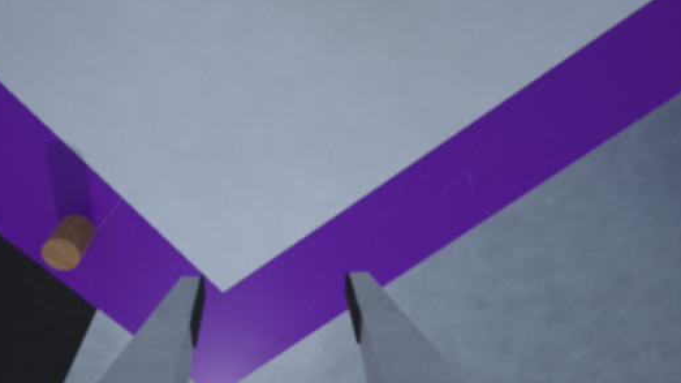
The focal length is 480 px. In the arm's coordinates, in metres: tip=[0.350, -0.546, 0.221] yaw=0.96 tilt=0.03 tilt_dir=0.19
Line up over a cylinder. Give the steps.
Cylinder: pixel (68, 242)
Going straight down, the gripper lands at: (266, 133)
Error right in the image ≈ -0.098 m
Error up in the image ≈ -0.045 m
Image right, in the arm's axes = (cos(yaw), sin(yaw)) = (cos(0.96), sin(0.96)) = (0.574, 0.819)
Image up, in the arm's axes = (-sin(yaw), cos(yaw)) = (-0.819, 0.574)
Move = error right × image right + error up × image up = -0.098 × (0.574, 0.819) + (-0.045) × (-0.819, 0.574) = (-0.019, -0.106) m
New position = tip + move = (0.350, -0.546) + (-0.019, -0.106) = (0.331, -0.652) m
Length of the move = √((-0.019)² + (-0.106)²) = 0.108 m
Lined up before the move (within 0.02 m)? 0.108 ≥ 0.02, so no
